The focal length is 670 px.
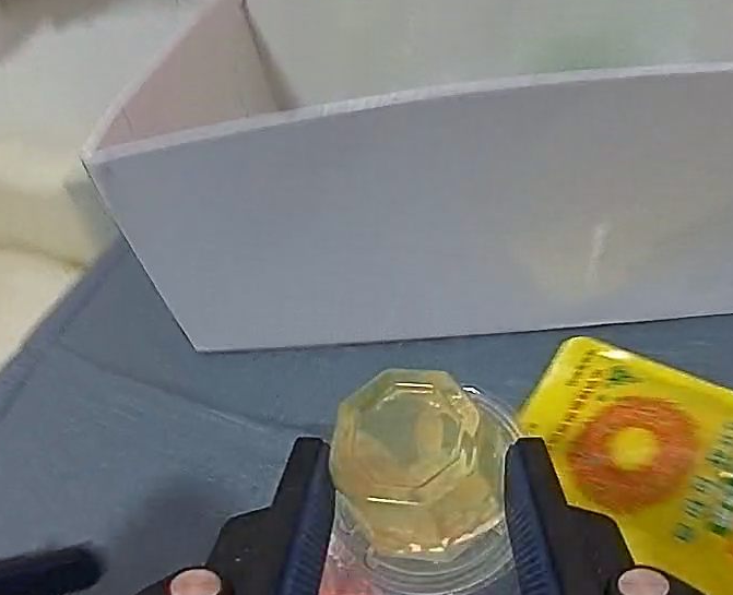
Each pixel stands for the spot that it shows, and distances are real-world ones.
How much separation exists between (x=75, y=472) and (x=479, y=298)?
0.207 m

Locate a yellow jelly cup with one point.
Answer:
(420, 460)

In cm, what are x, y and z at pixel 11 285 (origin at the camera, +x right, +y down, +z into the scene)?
(-54.6, -1.6, 93.0)

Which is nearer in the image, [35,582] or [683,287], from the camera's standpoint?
[35,582]

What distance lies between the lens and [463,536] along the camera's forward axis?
0.374 feet

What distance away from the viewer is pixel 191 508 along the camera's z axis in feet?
0.879

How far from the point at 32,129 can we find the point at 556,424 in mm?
965

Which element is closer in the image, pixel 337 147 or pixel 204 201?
pixel 337 147

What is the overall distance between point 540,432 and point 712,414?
66 mm

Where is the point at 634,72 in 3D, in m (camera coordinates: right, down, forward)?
(0.085, -0.072, 0.195)

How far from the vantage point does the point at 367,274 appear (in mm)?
275

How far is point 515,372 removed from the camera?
274 mm

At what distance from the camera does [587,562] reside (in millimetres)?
77

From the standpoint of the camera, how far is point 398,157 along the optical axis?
23.1 cm

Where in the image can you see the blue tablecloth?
(163,405)

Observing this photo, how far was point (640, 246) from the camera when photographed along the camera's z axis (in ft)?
0.797

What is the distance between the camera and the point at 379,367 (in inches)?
11.67

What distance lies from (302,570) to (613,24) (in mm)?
384

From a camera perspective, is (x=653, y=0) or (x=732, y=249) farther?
(x=653, y=0)
